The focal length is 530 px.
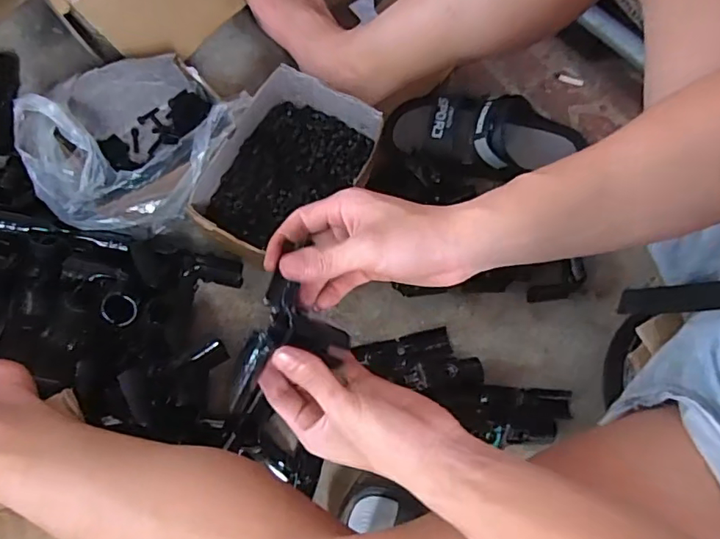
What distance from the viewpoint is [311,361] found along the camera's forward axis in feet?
1.155

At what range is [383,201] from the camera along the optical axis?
1.219ft

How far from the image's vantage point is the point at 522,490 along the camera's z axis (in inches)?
12.86

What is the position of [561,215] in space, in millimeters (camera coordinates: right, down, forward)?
(131, -35, 356)

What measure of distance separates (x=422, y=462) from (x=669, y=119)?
262 mm

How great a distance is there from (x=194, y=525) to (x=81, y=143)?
39.8 centimetres

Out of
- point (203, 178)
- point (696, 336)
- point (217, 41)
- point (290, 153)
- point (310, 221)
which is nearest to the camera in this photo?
point (310, 221)

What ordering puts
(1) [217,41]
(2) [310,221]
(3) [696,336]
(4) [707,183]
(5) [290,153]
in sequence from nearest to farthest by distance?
(4) [707,183] → (2) [310,221] → (3) [696,336] → (5) [290,153] → (1) [217,41]

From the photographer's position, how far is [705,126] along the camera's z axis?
0.325 m

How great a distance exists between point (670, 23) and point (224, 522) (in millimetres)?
482

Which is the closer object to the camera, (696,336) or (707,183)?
(707,183)

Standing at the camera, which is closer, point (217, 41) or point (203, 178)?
point (203, 178)

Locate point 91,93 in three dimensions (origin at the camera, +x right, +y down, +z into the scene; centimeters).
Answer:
(-32.0, -20.9, 62.3)

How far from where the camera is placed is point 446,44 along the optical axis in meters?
0.513

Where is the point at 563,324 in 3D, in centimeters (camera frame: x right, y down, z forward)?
(24.1, 6.6, 64.3)

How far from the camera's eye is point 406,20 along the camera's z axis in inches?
21.39

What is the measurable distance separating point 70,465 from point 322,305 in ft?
0.770

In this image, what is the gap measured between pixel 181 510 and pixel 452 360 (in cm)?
33.5

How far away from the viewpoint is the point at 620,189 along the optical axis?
34.6 centimetres

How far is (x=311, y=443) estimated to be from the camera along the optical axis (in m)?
0.374

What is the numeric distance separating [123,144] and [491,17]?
47.3cm

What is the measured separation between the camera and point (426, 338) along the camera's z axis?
624 millimetres
